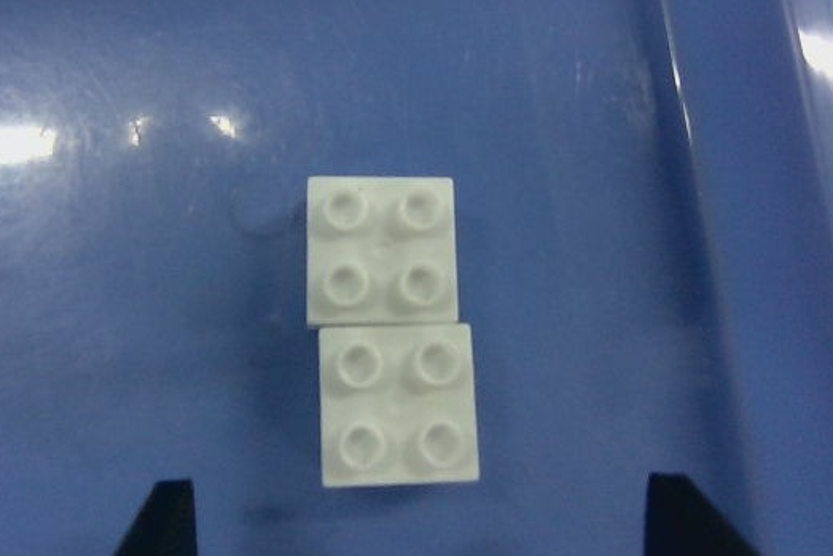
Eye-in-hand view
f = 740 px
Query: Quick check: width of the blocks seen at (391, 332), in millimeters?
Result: 31
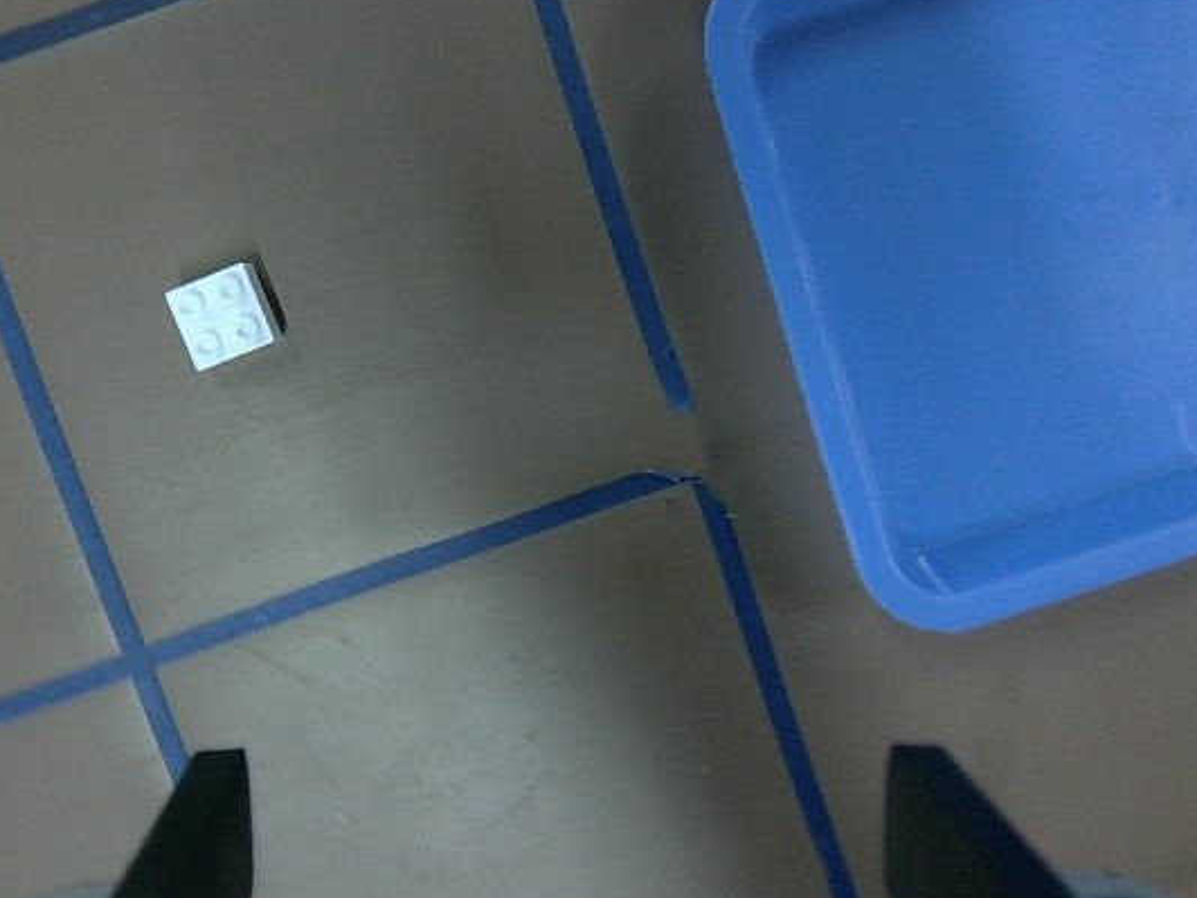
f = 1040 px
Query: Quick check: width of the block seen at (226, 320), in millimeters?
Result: 37
